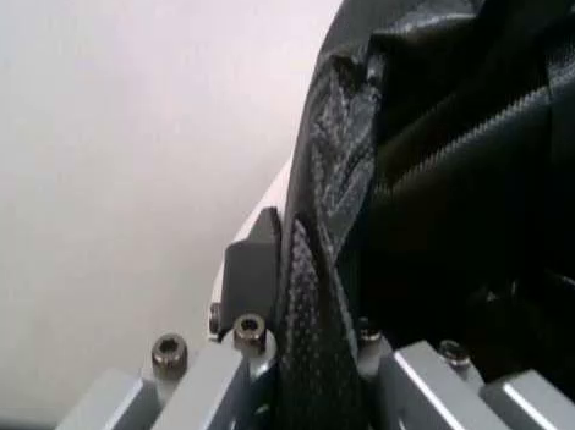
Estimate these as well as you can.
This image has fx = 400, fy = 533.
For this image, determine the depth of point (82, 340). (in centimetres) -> 42.6 cm
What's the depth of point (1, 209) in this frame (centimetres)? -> 36.4 cm
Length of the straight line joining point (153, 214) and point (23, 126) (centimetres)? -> 13.1 cm
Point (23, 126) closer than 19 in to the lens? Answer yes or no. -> yes
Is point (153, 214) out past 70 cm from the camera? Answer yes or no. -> no
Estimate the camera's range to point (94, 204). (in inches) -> 14.8 in
